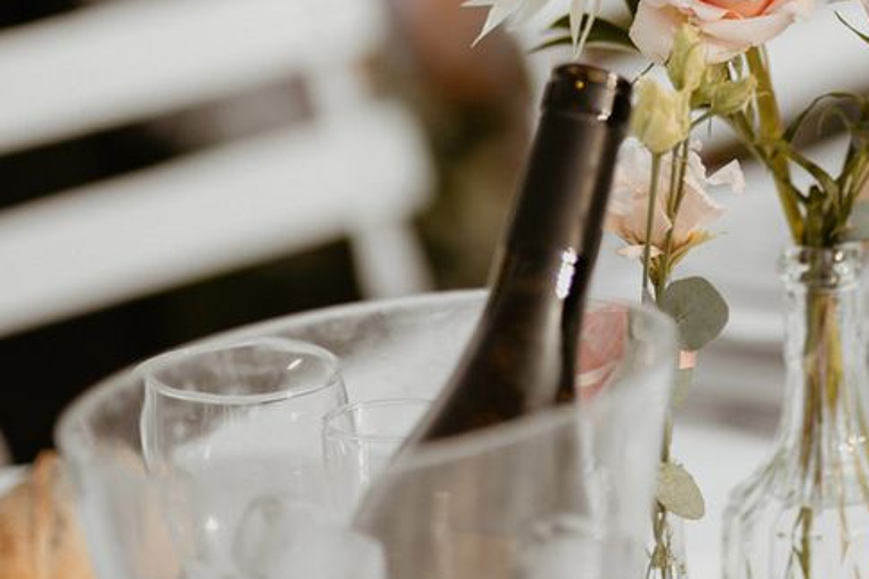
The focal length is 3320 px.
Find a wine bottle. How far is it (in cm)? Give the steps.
Location: (540, 262)
Endpoints: (486, 423), (604, 72)
Size in the image = √((604 - 486)² + (423 - 72)²) = 370 px
Actual size ≈ 11.9 cm
Depth = focal length × actual size / size in the image = 3320 × 11.9 / 370 = 106.8 cm
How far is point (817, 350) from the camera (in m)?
1.239
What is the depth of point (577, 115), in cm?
104.8
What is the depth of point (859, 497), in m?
1.241
